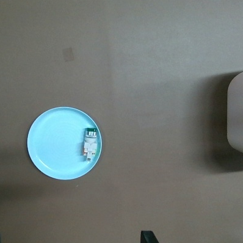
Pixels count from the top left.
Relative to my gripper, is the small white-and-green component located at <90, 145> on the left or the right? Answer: Right
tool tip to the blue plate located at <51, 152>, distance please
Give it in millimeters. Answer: 447 millimeters
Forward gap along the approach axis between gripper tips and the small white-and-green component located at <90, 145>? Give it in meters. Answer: 0.41 meters
